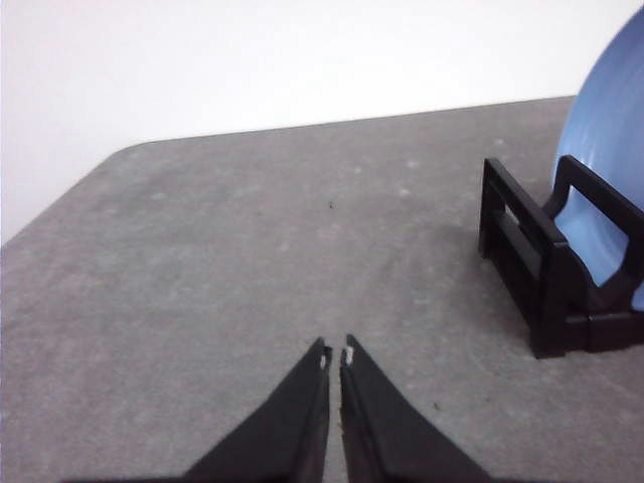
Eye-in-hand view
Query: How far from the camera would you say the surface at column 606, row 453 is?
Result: 0.218 m.
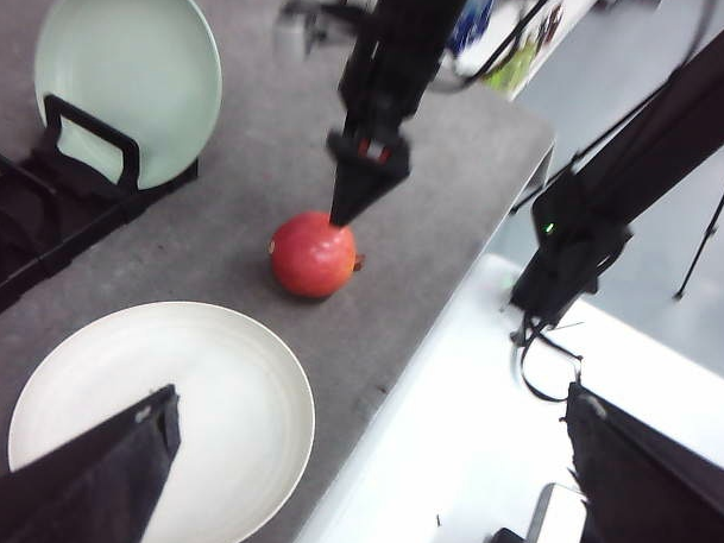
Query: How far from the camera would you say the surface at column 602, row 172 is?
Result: 0.448 m.
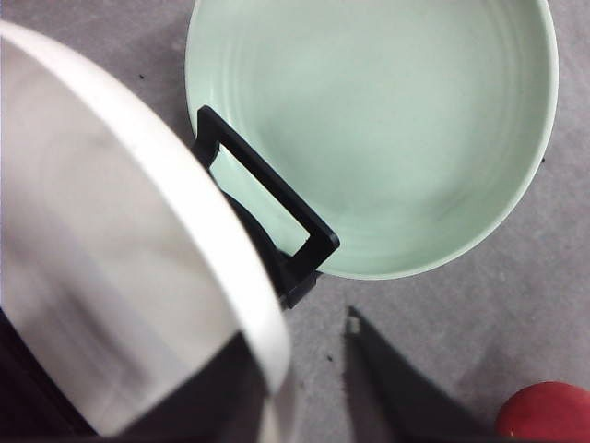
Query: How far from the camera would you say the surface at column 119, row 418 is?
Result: 0.155 m.
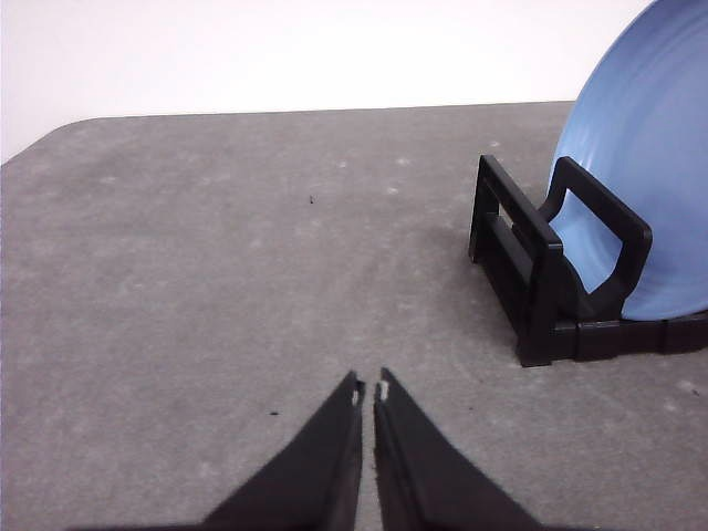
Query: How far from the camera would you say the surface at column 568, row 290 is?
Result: 0.297 m.
